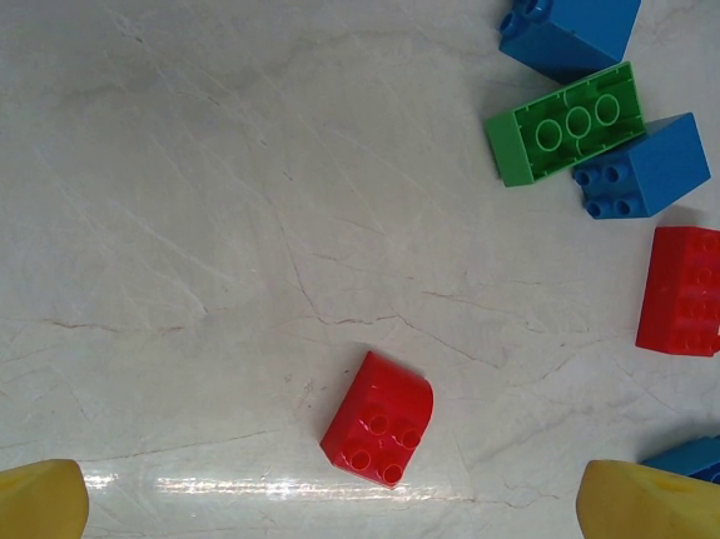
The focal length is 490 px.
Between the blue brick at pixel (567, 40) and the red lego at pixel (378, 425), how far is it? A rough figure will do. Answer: 17 centimeters.
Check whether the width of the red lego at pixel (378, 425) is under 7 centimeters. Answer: Yes.
